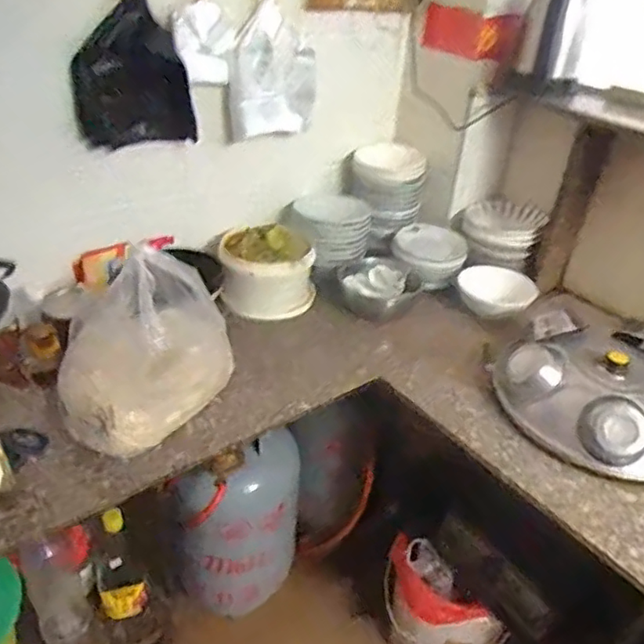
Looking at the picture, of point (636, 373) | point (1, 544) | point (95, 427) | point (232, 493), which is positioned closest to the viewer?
point (1, 544)

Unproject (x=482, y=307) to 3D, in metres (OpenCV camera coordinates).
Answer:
(0.347, -0.031, 1.327)

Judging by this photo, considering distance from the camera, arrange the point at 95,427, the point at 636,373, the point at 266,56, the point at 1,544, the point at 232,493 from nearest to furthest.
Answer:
the point at 1,544 → the point at 95,427 → the point at 636,373 → the point at 266,56 → the point at 232,493

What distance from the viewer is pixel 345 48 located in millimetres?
1338

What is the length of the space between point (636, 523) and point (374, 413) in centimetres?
68.6

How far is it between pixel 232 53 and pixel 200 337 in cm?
59.7

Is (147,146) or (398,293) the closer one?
(147,146)

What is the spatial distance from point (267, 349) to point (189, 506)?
0.343 metres

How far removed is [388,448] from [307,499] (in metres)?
0.267

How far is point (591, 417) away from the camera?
97.0cm

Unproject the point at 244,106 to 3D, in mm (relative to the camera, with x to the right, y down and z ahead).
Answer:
(-154, -427, 1210)

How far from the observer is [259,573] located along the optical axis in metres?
1.445

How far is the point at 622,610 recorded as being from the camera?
1.240 m

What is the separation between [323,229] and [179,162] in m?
0.336

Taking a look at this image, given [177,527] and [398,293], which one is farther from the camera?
[398,293]

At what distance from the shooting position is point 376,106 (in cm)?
150.6

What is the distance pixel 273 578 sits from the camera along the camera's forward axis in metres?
1.481

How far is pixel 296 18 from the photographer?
1.207m

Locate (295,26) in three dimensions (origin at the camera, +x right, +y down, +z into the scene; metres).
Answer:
(-0.052, -0.590, 1.221)

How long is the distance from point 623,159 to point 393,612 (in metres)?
1.114

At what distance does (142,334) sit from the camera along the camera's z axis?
90.9 cm

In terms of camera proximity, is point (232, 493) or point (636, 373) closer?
point (636, 373)

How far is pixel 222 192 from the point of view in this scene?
144.5 centimetres
